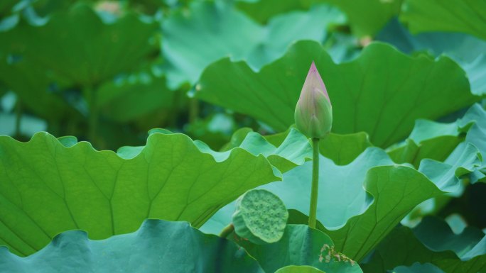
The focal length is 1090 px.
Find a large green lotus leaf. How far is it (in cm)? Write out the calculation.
Position in the image: (349, 90)
Edge pixels: (197, 86), (477, 98)
Apparent size = √((477 - 197)² + (98 - 86)²) = 280 px
True size ≈ 50.5 cm
Depth = focal length × true size / apparent size = 1090 × 50.5 / 280 = 196.6 cm
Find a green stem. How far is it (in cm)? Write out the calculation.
Position in the image: (314, 182)
Edge pixels: (312, 227), (316, 138)
Apparent size = √((316 - 312)² + (227 - 138)²) = 89 px
True size ≈ 11.4 cm
Depth = focal length × true size / apparent size = 1090 × 11.4 / 89 = 139.6 cm
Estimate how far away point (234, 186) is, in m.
1.446
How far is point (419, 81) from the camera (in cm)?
193.4
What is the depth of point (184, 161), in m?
1.439
